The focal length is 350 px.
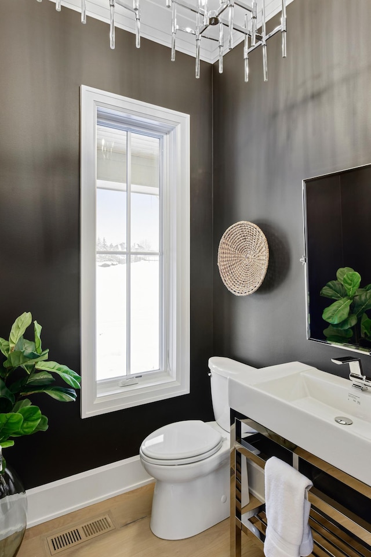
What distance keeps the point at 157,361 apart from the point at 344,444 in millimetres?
1423

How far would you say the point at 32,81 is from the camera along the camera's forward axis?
5.77ft

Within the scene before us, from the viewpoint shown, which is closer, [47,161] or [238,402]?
[238,402]

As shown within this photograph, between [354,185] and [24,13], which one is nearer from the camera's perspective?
[354,185]

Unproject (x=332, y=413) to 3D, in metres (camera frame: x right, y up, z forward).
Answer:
(0.60, -0.55, 1.41)

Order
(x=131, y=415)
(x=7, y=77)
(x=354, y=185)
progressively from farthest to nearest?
(x=131, y=415) > (x=7, y=77) > (x=354, y=185)

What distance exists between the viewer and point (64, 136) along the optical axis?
1.85 m

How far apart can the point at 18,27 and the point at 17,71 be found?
21 cm

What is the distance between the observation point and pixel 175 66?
7.20 ft

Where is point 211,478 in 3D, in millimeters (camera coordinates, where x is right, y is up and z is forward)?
(134, -1016, 1762)

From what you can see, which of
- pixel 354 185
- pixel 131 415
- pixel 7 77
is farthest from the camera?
pixel 131 415

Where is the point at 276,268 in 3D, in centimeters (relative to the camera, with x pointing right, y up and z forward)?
(50, 6, 193)

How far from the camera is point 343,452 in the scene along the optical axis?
3.47ft

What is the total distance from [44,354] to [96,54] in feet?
5.34

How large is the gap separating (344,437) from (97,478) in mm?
1484

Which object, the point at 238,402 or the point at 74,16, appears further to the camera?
the point at 74,16

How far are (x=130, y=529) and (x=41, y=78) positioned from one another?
7.69 feet

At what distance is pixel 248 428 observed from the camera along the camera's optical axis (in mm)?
1636

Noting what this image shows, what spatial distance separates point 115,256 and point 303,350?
1.20 m

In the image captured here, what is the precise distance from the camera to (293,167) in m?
1.82

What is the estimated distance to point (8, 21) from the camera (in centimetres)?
169

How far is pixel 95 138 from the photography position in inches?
77.8

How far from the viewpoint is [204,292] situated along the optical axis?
2.38 m
